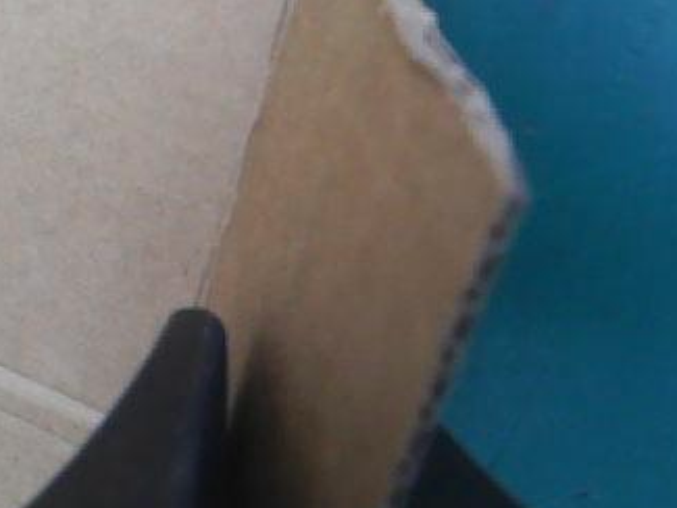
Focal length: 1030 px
**Tell me the distance from the camera to the surface at 619,109.**
5.5 in.

**What is the direct line distance between the surface at 140,300 and the surface at 19,329?**
0.9 in.

**What's the 3D distance the surface at 67,282 to the surface at 103,198?**
0.6 in.

**In this image, is the surface at 15,263 over 5 in away from the camera?**
Yes.

**camera to the surface at 67,282 distance pls**
6.6 in.

**How far back from the lens is the surface at 213,238?**
6.3 in.

**How much distance separates the camera from the surface at 19,329?**
6.8 in.

